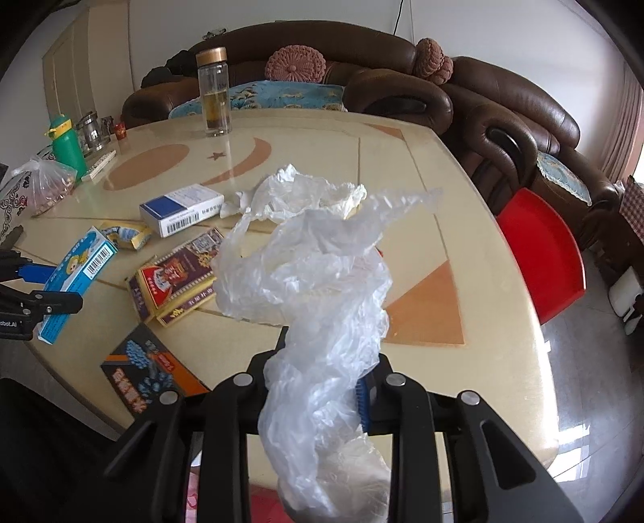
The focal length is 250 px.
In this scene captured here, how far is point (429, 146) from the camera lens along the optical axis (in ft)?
1.525

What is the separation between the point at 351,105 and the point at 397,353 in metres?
1.085

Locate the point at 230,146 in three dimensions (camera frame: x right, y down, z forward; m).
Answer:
(-0.168, -0.236, 0.402)

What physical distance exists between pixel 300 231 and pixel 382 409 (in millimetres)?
77

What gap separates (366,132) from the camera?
1.572ft

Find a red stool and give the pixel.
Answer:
(539, 253)

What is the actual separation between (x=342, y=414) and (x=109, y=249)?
291mm

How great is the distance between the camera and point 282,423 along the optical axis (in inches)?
2.49

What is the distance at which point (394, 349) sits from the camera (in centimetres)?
17.2

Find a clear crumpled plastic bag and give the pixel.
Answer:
(317,290)

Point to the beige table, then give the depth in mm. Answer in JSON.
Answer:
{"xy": [462, 241], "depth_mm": 255}

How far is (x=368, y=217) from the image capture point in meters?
0.103

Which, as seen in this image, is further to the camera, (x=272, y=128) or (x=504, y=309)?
(x=272, y=128)

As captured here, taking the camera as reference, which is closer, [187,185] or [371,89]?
[187,185]

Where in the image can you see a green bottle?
(66, 145)

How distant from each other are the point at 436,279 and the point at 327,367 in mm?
179

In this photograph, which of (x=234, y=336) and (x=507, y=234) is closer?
(x=234, y=336)

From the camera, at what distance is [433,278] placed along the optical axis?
0.711ft

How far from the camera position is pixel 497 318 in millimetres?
189

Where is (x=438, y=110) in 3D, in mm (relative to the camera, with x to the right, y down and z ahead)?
(507, -689, 797)

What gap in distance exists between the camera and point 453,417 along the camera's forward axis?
62 mm
